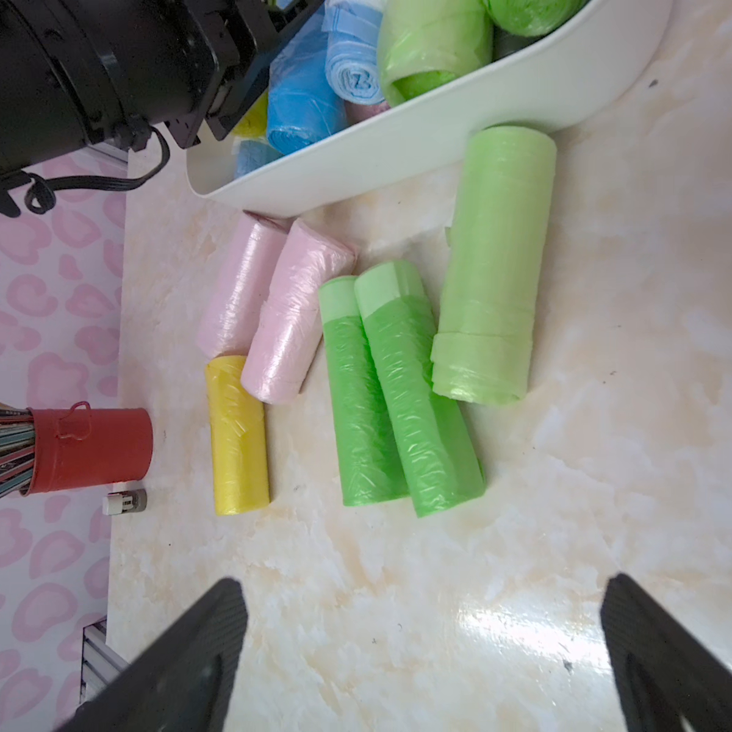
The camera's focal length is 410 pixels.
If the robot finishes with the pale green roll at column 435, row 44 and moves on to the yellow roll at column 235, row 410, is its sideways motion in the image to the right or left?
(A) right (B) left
(B)
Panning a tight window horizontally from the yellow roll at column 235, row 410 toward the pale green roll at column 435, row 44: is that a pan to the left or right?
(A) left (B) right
(B)
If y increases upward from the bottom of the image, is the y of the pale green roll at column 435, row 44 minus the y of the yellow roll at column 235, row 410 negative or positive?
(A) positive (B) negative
(A)
